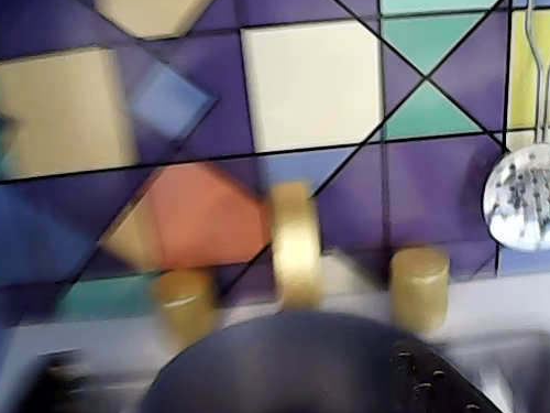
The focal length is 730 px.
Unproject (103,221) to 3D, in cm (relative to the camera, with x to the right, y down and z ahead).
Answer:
(-7.7, 0.7, 32.8)

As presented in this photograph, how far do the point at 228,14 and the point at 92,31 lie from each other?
54 millimetres

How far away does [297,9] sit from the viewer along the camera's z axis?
0.929ft

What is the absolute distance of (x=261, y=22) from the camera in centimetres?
28.6

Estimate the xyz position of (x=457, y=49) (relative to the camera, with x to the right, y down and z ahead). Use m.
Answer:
(0.075, -0.065, 0.292)

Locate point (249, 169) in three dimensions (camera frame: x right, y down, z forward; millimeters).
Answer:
(-11, -16, 317)

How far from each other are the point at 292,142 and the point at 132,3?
8.7 centimetres

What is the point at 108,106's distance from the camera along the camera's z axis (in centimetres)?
30.2

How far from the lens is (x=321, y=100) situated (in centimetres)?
30.2

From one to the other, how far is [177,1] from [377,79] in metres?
0.087

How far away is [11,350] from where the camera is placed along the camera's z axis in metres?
0.339

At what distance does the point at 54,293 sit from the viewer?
13.61 inches

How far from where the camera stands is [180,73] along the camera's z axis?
295mm

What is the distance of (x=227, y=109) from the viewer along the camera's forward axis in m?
0.303

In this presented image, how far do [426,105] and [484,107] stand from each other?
0.026 metres

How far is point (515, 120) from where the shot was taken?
1.009 feet

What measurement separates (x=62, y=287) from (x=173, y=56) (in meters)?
0.127
